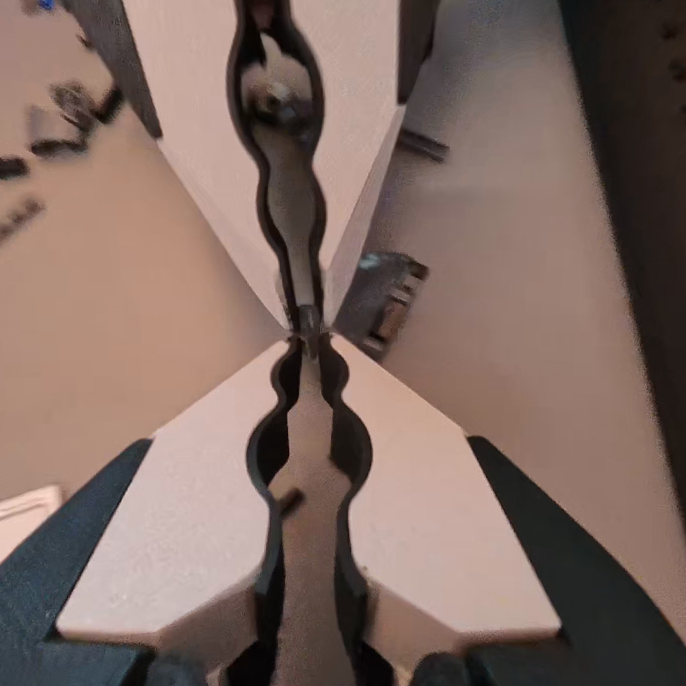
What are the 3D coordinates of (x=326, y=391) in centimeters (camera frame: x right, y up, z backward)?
(-0.5, -1.4, -13.1)

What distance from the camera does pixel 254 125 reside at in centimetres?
24.6

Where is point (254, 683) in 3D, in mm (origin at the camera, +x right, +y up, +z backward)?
(-31, -118, -162)

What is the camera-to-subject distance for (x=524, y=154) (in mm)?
242

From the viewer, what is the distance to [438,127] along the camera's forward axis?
0.809 ft

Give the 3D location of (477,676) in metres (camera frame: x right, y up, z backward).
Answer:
(0.015, -0.039, -0.057)

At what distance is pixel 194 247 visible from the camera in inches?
8.80

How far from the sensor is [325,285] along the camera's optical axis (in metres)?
0.151

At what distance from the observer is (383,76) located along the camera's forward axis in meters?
0.131

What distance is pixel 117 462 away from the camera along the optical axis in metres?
0.085

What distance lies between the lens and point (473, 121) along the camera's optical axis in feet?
0.813

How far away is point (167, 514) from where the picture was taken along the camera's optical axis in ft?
0.246
